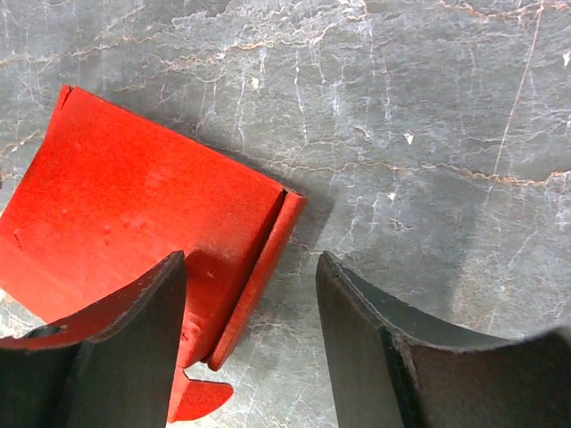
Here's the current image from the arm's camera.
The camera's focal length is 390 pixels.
Input: Is my end effector aligned on the red paper box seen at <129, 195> inside 3 centimeters? Answer yes or no.
Output: No
Input: how far forward along the gripper's axis is the red paper box relative to the finger tips
Output: About 2.9 centimeters
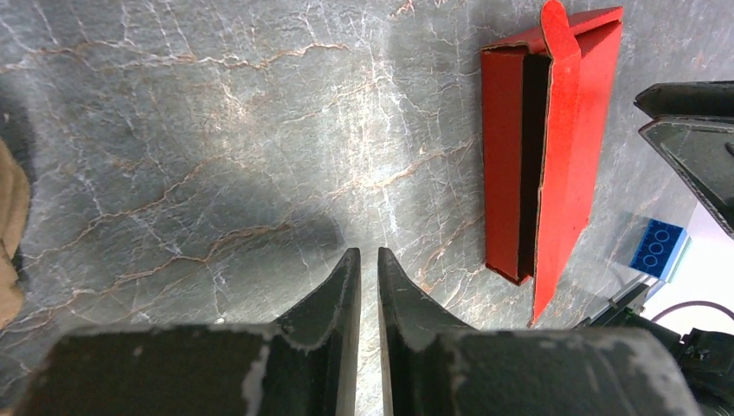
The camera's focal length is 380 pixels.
Input: Is my end effector aligned on the red paper box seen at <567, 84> inside 3.9 centimeters? Answer yes or no.
Output: No
Input: how far forward along the gripper's axis is the red paper box relative to the finger tips
Output: About 4.0 centimeters
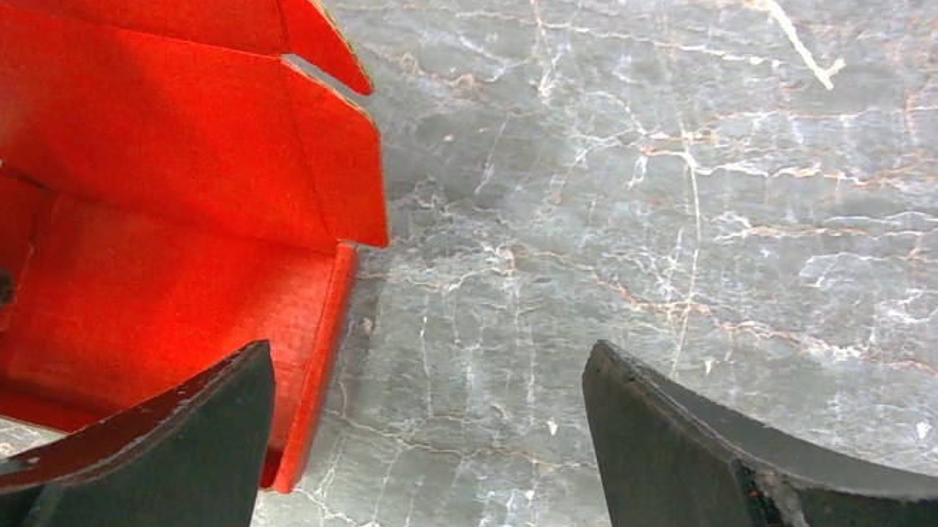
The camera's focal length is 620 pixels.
Input: how far forward along the gripper's axis is the red paper box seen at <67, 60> relative to the finger tips
Output: About 5.0 centimeters
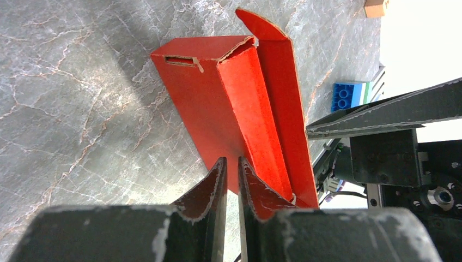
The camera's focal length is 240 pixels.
Input: how far forward along the gripper's axis is the box seen at <230, 80> relative to the finger tips
Output: About 1.0 centimeters
